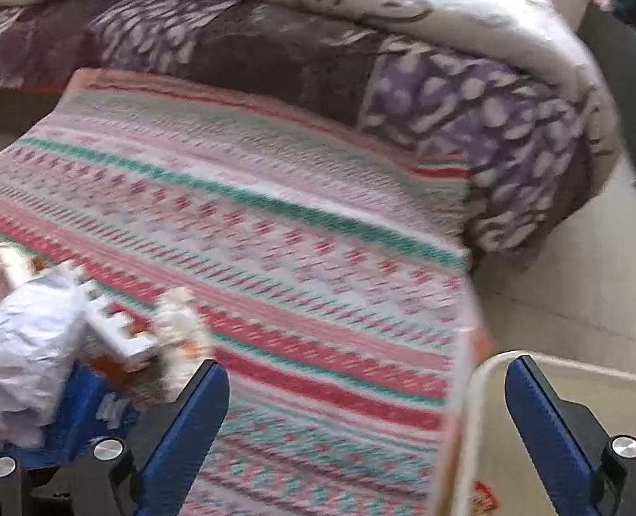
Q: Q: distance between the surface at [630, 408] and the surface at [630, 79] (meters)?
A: 1.315 m
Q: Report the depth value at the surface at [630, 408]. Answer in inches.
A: 11.3 in
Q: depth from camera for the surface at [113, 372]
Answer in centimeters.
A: 26.4 cm
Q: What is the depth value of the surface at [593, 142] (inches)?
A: 18.6 in
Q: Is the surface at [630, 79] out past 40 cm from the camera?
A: Yes
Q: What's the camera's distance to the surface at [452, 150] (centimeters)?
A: 46.1 cm
